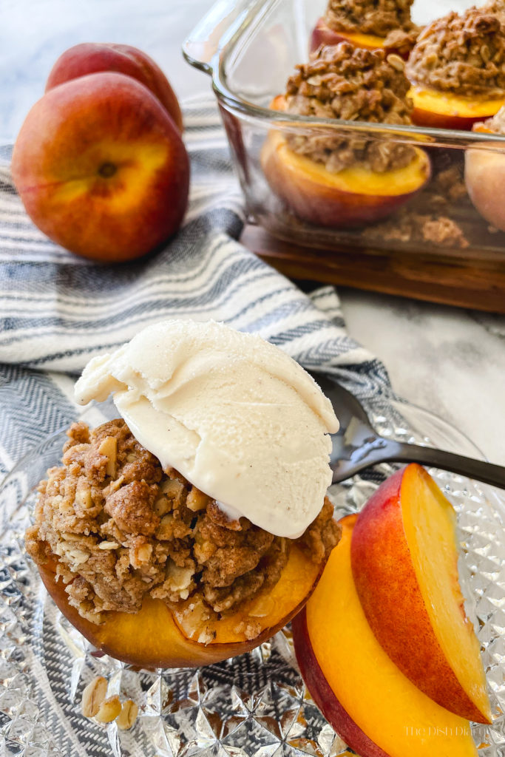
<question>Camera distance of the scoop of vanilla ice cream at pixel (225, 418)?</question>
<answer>10 in</answer>
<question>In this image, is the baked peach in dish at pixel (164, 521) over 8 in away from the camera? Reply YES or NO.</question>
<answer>YES</answer>
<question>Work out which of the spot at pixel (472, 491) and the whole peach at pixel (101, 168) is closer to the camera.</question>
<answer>the spot at pixel (472, 491)</answer>
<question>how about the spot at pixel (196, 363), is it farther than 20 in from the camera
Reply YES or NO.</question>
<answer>NO</answer>
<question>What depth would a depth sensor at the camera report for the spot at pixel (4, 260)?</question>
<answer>16 in</answer>
